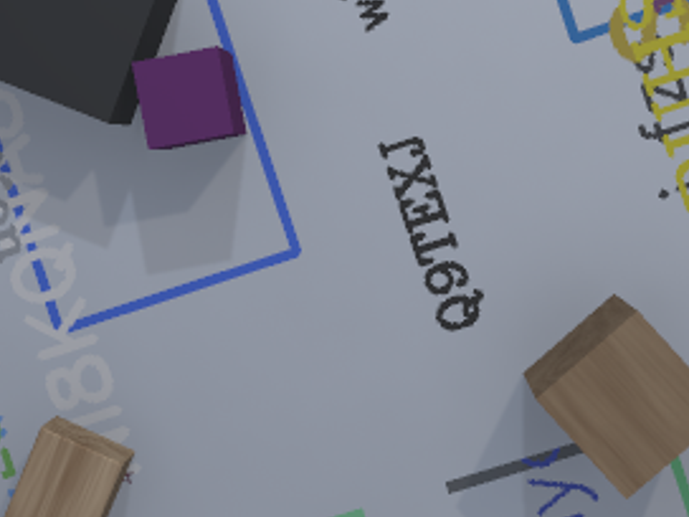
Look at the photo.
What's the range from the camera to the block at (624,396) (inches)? 12.1
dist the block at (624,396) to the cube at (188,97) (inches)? 5.8
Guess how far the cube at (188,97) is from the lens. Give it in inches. 12.5
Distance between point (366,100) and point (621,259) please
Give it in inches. 3.6
